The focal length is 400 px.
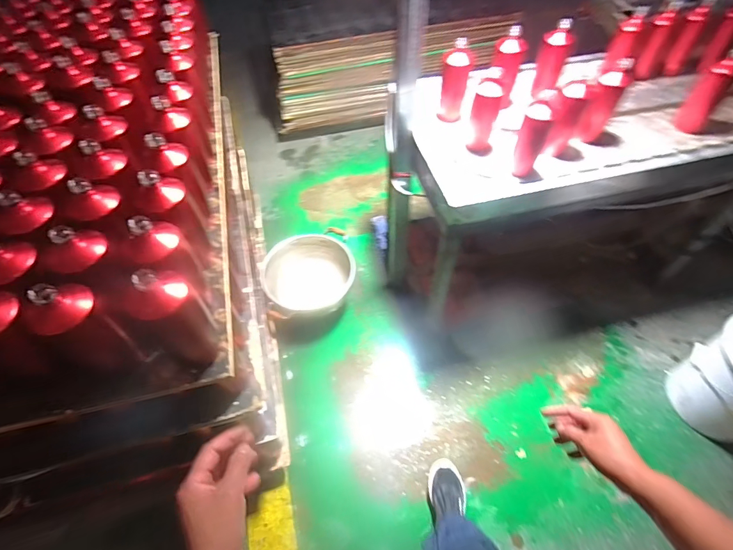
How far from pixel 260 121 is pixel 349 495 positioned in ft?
6.621

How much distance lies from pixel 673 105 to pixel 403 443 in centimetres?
130.1

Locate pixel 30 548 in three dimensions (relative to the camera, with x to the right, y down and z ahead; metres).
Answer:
(-0.838, 0.681, 1.008)

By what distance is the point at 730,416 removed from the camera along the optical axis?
120.0 cm

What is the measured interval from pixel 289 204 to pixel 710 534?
5.873 ft

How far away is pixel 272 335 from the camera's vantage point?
1452mm

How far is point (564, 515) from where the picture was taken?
3.859ft

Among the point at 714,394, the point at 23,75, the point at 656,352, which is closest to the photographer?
the point at 23,75

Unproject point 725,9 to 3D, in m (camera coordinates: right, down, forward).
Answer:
(1.080, -0.797, 1.217)

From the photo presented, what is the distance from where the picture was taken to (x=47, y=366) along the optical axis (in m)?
0.585

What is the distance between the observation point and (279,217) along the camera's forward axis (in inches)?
74.95

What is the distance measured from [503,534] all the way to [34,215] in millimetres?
1341

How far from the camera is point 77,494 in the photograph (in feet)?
3.455

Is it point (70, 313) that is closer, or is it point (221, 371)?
point (70, 313)

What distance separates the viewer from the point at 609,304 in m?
1.641

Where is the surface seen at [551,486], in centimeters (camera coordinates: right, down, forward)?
(55.9, 63.9, 122.2)

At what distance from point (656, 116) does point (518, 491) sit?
116.5 centimetres

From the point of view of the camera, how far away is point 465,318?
1527mm

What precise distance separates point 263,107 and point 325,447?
1973 millimetres

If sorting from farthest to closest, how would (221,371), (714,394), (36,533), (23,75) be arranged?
1. (714,394)
2. (36,533)
3. (23,75)
4. (221,371)

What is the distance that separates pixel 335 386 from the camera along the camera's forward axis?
56.17 inches

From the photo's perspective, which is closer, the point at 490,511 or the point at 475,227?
the point at 490,511

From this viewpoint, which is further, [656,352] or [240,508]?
[656,352]
